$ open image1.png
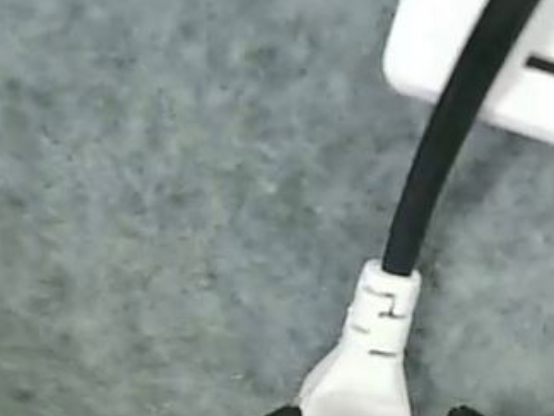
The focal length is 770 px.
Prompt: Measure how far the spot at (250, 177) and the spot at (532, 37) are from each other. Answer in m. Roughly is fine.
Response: 0.05

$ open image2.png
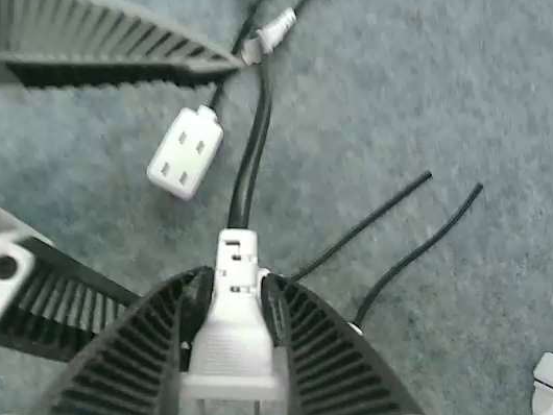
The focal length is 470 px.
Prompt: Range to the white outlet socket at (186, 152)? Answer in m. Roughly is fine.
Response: 0.29

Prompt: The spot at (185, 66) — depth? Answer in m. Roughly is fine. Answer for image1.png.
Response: 0.13

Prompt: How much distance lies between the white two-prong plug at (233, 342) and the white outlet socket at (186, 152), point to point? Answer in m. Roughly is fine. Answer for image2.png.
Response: 0.19

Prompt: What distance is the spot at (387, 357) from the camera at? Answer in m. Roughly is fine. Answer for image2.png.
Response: 0.31

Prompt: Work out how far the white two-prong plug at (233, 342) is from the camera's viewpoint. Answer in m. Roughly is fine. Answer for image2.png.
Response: 0.11

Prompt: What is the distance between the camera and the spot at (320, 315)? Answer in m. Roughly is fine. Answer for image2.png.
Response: 0.11

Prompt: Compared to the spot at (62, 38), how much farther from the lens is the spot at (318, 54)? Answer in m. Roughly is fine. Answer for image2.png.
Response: 0.21

